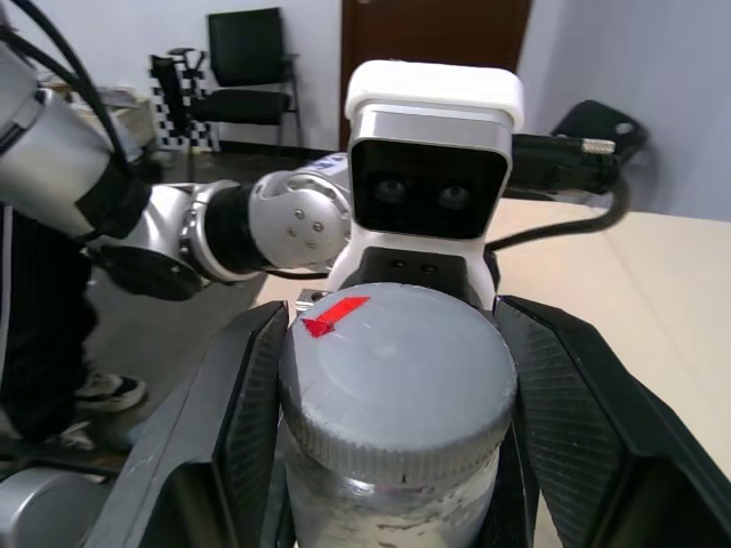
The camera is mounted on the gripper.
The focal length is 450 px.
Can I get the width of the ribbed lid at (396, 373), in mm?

It's about 40 mm across.

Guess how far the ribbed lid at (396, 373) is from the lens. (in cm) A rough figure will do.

It's roughly 8 cm from the lens.

